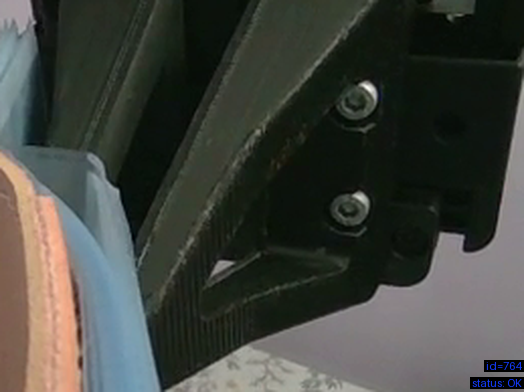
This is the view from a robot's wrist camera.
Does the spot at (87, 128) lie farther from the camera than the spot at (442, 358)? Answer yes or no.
No.
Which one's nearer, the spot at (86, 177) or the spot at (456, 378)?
The spot at (86, 177).
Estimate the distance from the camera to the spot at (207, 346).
136 mm.
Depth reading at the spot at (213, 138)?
134 mm.
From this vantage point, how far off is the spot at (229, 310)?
143 mm.
